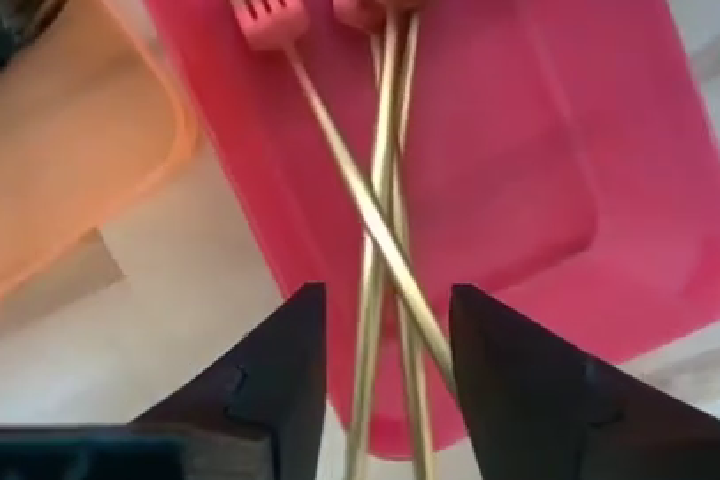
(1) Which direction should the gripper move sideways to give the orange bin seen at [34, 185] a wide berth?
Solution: right
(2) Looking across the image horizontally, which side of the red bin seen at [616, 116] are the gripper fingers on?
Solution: left
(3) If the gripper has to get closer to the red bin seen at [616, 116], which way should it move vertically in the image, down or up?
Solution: up
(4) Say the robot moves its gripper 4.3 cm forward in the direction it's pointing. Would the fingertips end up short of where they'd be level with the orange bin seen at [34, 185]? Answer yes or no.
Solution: yes
